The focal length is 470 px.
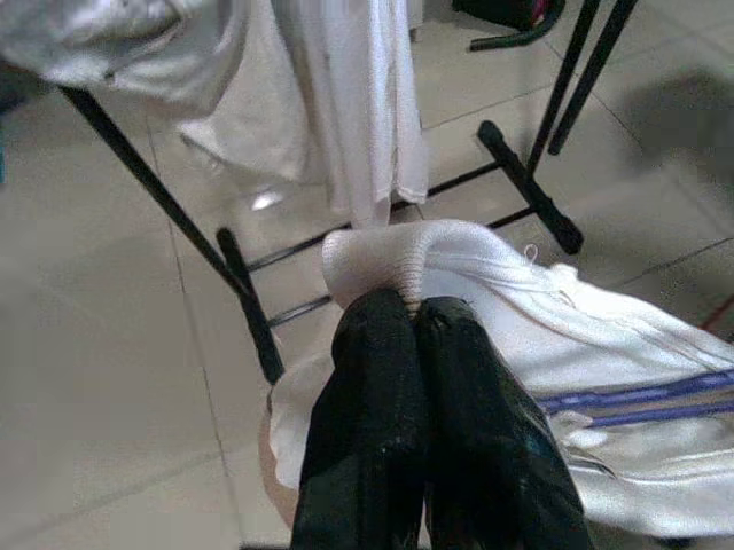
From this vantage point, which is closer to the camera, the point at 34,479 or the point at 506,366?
the point at 506,366

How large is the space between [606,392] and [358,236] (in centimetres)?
9.5

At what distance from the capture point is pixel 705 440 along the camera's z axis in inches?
5.67

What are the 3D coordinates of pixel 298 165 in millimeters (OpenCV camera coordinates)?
(-77, -118, 489)

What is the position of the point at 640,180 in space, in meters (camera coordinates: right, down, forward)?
(0.620, -0.224, 1.069)

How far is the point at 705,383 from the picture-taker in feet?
0.475

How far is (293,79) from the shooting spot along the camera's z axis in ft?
1.430

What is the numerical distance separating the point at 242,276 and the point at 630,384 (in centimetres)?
92.6

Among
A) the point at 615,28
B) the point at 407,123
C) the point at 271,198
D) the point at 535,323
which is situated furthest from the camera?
the point at 271,198

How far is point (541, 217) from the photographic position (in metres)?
1.014

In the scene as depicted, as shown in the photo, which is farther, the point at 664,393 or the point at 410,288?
the point at 664,393

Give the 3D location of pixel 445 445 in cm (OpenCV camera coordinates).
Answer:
(1.0, 2.2, 6.1)

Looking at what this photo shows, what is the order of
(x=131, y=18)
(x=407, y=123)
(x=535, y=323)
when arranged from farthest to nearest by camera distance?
1. (x=407, y=123)
2. (x=131, y=18)
3. (x=535, y=323)

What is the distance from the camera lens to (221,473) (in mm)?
857

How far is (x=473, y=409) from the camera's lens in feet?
0.201

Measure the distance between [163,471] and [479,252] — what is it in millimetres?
934

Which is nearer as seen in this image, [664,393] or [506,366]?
[506,366]

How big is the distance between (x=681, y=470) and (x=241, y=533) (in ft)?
2.793

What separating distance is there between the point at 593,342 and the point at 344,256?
83mm

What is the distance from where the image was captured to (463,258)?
0.113 m

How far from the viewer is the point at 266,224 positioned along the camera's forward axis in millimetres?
1080

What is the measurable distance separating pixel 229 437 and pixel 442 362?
2.959 ft

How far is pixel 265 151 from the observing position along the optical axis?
0.474 metres
